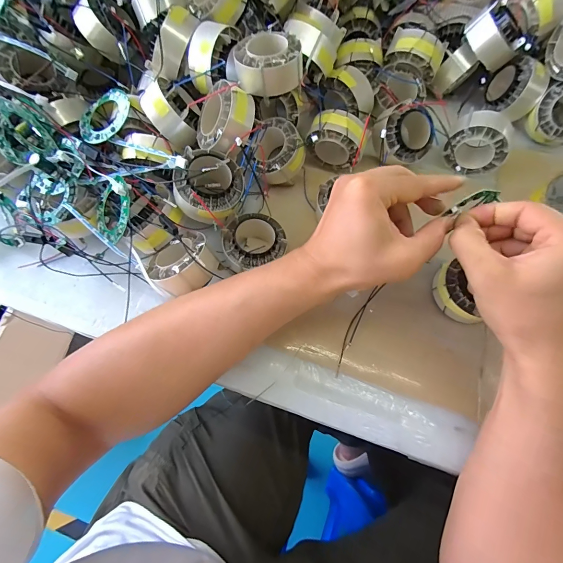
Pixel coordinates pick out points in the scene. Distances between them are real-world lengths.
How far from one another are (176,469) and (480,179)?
532 millimetres

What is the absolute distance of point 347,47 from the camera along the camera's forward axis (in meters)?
0.397

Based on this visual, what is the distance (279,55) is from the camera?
0.308 meters

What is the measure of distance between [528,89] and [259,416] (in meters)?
0.543

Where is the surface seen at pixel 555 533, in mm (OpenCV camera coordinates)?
(187, 172, 226)

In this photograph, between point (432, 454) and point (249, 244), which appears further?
point (249, 244)

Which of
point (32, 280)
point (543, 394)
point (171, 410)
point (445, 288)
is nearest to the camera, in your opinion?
point (543, 394)

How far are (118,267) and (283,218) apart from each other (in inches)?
7.43

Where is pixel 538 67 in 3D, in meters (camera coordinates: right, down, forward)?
(0.300, -0.250, 0.386)

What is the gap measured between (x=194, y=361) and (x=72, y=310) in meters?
0.172

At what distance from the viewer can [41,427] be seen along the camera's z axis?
0.776 feet

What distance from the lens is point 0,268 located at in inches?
14.37

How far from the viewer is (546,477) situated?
23.0 centimetres

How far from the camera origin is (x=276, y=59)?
0.307 meters

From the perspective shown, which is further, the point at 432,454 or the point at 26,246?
the point at 26,246

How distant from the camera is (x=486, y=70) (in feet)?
1.346

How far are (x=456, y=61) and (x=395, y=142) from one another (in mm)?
143

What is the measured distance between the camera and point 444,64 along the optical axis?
409 mm

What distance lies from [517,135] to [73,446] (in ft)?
1.919

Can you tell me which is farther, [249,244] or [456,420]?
[249,244]

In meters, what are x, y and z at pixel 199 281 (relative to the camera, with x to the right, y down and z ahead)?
(-0.079, 0.000, 0.315)

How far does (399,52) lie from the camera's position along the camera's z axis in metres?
0.394

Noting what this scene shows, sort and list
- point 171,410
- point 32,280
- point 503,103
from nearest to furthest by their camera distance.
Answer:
point 171,410 < point 32,280 < point 503,103
